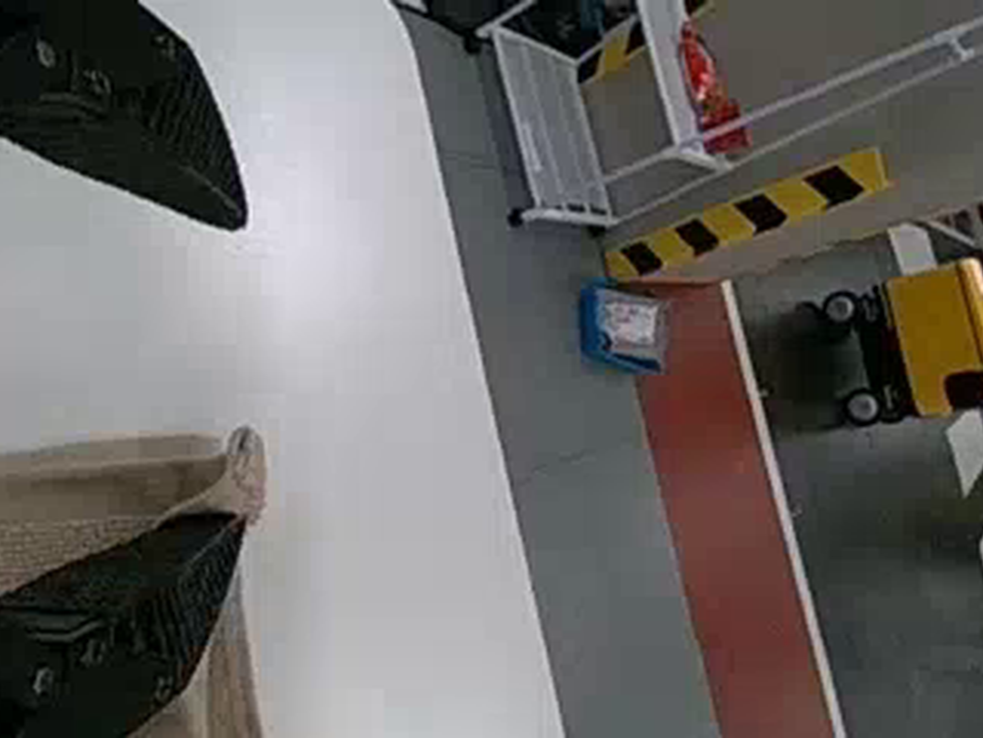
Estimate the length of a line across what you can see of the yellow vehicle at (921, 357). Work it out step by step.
Actual span ~ 69.1 cm
Endpoints: (905, 279), (933, 414)
Span in pixels = sqrt((933 - 905)**2 + (414 - 279)**2) = 138 px
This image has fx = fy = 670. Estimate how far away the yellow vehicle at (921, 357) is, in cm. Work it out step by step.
Depth = focal length * actual span / span in pixels = 670 * 69.1 / 138 = 335.5 cm
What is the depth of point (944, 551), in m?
4.46
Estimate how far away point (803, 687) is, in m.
2.47
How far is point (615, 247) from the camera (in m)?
2.07
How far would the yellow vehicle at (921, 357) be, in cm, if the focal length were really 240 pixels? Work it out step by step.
Depth = focal length * actual span / span in pixels = 240 * 69.1 / 138 = 120.2 cm
